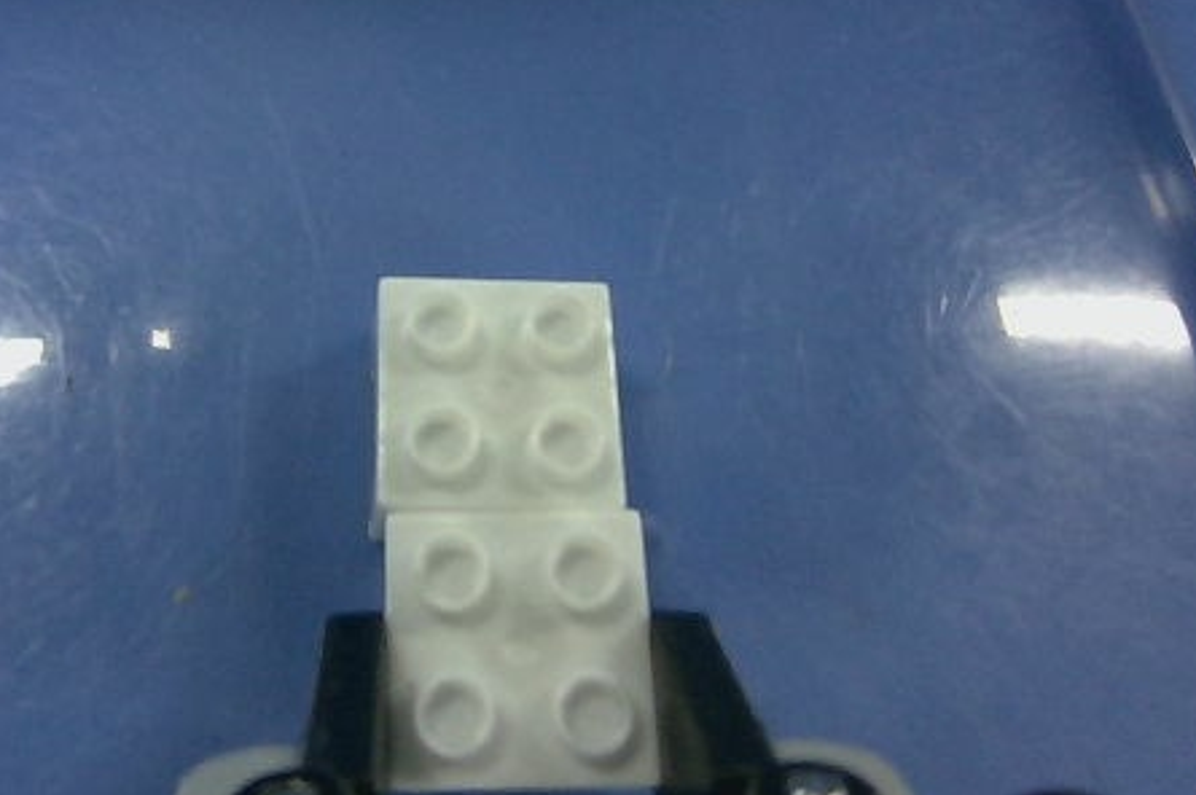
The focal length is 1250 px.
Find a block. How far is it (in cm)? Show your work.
Pixel: (511, 611)
Edges: (518, 515), (523, 789)
Span in the image = √((523 − 518)² + (789 − 515)²) = 274 px
Actual span ≈ 3.1 cm
Distance = focal length × actual span ÷ span in the image = 1250 × 3.1 ÷ 274 = 14.1 cm
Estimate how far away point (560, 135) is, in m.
0.206
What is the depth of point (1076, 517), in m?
0.185
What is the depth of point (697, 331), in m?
0.193
